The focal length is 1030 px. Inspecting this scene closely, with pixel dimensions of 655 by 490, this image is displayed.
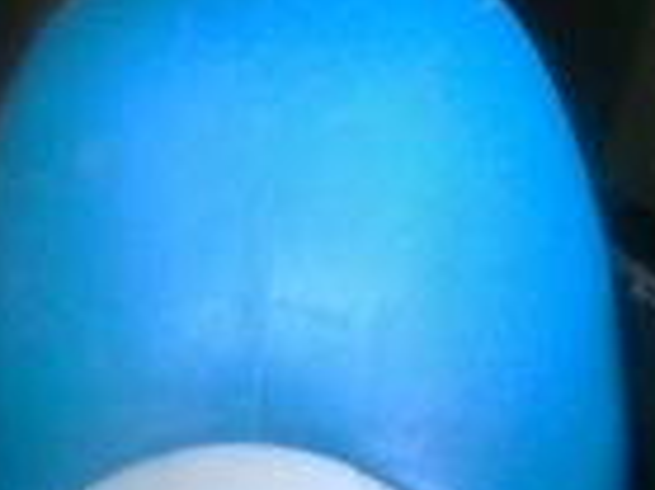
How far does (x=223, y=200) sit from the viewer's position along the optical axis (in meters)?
0.073

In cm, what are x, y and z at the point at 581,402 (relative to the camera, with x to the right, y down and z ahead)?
(1.8, 1.1, 7.9)

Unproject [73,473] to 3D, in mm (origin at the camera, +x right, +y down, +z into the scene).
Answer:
(-18, 16, 71)

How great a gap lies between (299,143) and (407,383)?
1.8 cm

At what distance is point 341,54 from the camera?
78mm

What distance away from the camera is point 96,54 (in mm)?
80

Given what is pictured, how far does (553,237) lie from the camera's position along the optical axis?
81mm

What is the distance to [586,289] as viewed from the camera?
82 mm

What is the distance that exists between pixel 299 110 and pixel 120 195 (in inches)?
0.57

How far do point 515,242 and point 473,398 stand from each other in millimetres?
12

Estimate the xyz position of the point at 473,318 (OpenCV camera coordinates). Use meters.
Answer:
(0.010, 0.005, 0.075)

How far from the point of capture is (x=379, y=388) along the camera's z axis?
0.071m

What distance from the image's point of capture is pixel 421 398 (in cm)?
7.2

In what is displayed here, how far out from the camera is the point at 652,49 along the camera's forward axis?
0.301ft

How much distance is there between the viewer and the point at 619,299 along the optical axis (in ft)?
0.282

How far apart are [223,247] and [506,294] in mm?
20
